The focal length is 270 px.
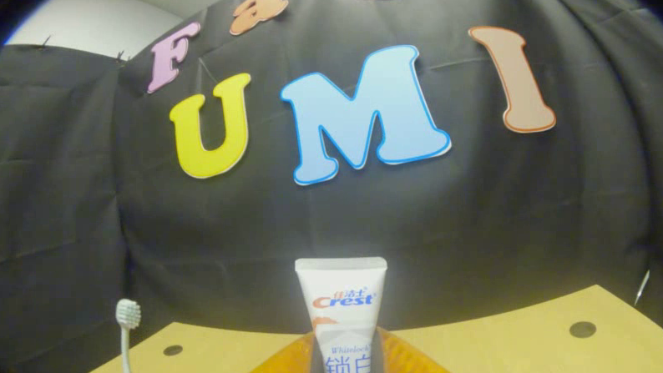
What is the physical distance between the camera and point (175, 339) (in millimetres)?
480

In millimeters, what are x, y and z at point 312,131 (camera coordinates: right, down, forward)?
(-44, -147, 619)

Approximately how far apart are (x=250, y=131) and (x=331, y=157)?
255 mm

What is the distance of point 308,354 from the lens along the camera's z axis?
0.333 ft

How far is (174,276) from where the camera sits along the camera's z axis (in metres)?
0.704

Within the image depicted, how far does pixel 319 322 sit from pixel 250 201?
0.579 m

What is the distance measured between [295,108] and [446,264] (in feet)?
1.761

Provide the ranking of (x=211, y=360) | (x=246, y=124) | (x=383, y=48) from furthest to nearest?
(x=246, y=124)
(x=383, y=48)
(x=211, y=360)

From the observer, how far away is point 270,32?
0.723 meters

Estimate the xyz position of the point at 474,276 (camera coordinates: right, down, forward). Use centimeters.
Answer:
(29.6, 20.3, 46.8)

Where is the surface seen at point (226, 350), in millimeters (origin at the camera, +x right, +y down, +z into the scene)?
(-230, 381, 433)

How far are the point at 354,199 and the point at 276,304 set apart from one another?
14.22 inches

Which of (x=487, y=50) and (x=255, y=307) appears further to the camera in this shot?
(x=255, y=307)

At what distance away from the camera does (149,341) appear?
0.453m

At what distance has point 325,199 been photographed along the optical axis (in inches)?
23.19

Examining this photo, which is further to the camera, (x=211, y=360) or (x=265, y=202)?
(x=265, y=202)

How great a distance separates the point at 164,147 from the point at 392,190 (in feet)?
2.456

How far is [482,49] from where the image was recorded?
0.468 meters

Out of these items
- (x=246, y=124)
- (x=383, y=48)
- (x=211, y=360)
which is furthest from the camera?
(x=246, y=124)

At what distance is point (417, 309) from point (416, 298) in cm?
3.2

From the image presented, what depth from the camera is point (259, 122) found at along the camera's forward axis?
0.681 metres

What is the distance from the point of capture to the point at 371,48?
581 millimetres
